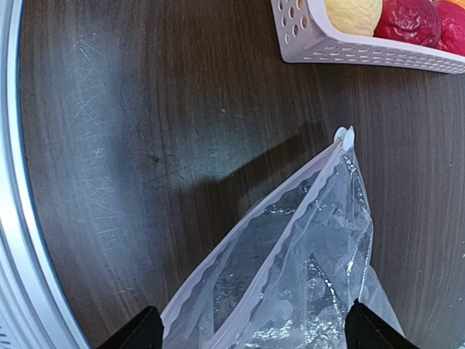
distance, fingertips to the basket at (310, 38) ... 15.8 cm
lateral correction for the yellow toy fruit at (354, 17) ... right
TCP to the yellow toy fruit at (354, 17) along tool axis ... 11.4 cm
